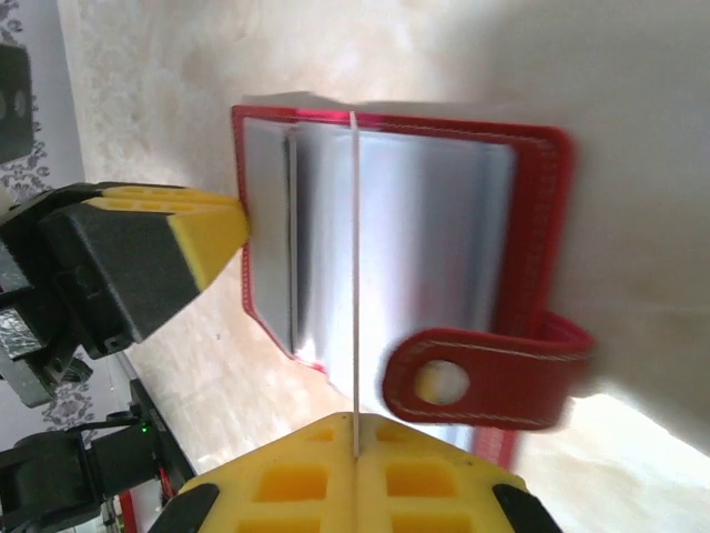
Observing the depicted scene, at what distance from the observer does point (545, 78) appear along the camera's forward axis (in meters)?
0.09

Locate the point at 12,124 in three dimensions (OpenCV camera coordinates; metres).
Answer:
(-0.133, -0.057, 0.168)

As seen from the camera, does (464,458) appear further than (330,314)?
No

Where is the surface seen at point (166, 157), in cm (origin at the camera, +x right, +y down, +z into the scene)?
(-13.1, -7.9, 30.1)

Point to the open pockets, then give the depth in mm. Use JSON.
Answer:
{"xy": [422, 222], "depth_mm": 118}

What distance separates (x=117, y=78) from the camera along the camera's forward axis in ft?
1.20

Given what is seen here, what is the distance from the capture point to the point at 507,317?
0.348ft

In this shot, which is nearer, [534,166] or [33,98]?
[534,166]

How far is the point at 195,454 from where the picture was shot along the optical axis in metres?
0.39

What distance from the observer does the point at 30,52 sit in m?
0.55

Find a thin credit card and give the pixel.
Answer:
(354,278)

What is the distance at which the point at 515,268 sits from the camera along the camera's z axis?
4.05 inches

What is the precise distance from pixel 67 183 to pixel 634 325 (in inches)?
28.43

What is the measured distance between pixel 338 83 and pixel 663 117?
99 millimetres

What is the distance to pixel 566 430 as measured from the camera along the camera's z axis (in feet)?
0.34

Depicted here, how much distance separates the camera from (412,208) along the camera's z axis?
12.0 cm

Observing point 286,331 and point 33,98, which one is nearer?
point 286,331

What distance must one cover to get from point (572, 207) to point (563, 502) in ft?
0.24
